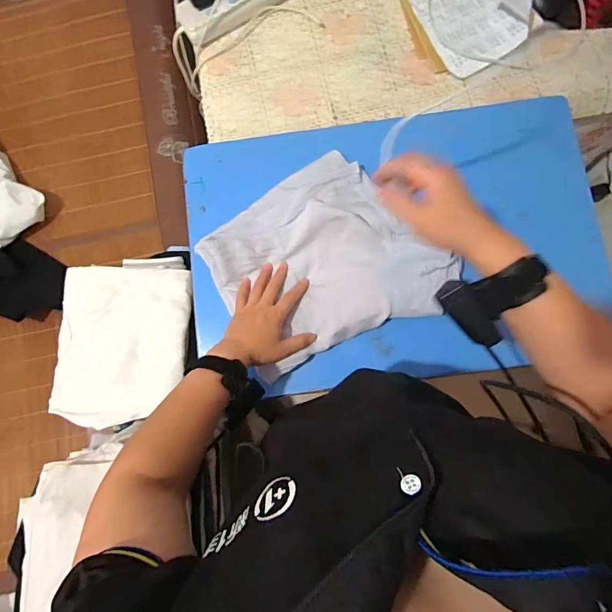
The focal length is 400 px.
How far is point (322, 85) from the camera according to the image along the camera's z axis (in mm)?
660

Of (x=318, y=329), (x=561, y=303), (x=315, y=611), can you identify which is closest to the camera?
(x=315, y=611)

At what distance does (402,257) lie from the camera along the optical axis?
1.850 feet

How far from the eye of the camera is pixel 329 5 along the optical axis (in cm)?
68.4

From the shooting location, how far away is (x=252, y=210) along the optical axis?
0.59m

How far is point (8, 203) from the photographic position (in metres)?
0.93

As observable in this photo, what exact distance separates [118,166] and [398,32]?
29.72 inches

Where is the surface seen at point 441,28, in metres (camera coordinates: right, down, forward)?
(0.222, -0.453, 0.659)

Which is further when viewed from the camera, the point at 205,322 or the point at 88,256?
the point at 88,256

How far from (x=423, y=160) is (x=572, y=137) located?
14.77 inches

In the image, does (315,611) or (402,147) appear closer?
(315,611)

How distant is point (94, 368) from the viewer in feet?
2.39

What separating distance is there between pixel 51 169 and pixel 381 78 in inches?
34.53

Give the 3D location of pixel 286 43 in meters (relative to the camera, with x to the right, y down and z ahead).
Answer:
(-0.032, -0.439, 0.675)

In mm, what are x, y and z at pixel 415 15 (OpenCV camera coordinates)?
(180, -479, 664)

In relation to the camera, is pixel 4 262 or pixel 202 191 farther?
pixel 4 262

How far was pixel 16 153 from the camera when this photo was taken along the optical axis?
1072mm

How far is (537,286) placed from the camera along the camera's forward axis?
1.167ft

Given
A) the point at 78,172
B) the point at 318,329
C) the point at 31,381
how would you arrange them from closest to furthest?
the point at 318,329
the point at 31,381
the point at 78,172

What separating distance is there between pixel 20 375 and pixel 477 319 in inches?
39.43

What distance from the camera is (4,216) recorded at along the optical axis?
3.065 feet

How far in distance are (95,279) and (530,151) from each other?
2.530 ft

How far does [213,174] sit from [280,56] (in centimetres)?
24.0
